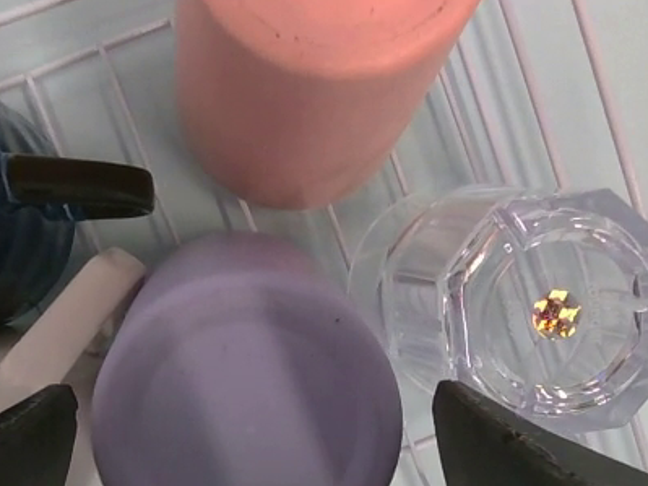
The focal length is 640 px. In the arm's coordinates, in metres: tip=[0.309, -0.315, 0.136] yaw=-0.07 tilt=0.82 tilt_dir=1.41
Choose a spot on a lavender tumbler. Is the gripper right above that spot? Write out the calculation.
Lavender tumbler: at (249, 415)
Where the gripper would land: (252, 397)
Gap right in the picture ≈ -0.003 m
Gap up in the picture ≈ 0.001 m
Picture right, in the arm's axes = (cos(yaw), sin(yaw)) = (cos(-0.07), sin(-0.07)) = (0.998, -0.070)
Picture up, in the arm's axes = (-sin(yaw), cos(yaw)) = (0.070, 0.998)
Move = gap right * picture right + gap up * picture up = -0.003 * (0.998, -0.070) + 0.001 * (0.070, 0.998) = (-0.003, 0.001) m
Goal = tip + move = (0.309, -0.315) + (-0.003, 0.001) = (0.306, -0.314) m
Distance to move = sqrt((-0.003)^2 + 0.001^2) = 0.003 m
Lined up (within 0.02 m)? 0.003 < 0.02, so yes
